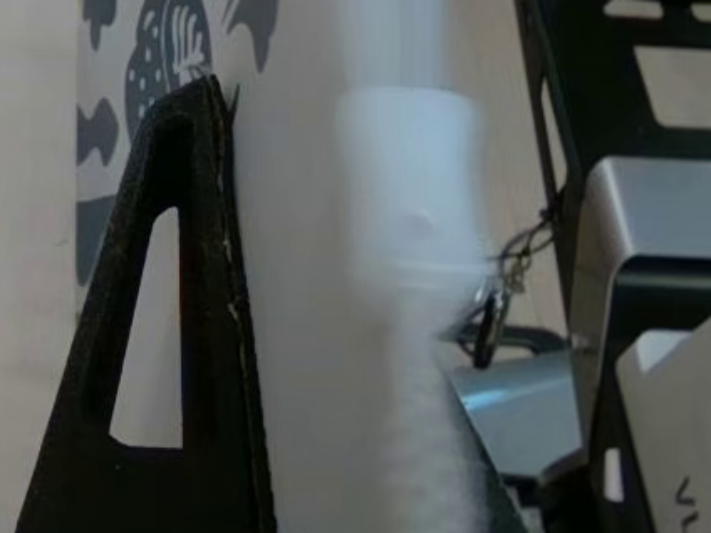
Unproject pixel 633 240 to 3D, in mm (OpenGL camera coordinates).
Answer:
(115, 13, -497)

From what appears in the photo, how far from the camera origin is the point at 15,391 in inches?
9.03

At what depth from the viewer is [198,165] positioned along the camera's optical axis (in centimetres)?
10.6

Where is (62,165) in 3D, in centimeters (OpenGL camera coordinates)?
(-7.3, 2.5, -26.1)

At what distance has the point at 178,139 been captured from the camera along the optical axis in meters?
0.112

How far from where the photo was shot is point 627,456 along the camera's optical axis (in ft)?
1.569

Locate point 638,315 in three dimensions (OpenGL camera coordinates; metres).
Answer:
(0.115, -0.019, -0.496)

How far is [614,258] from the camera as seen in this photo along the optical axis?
0.496 m

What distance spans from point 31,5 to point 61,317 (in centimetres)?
9.5

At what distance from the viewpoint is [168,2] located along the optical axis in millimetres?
136

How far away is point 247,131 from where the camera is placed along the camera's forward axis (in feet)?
0.333

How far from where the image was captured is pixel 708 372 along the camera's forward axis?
432mm

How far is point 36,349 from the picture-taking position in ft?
0.775
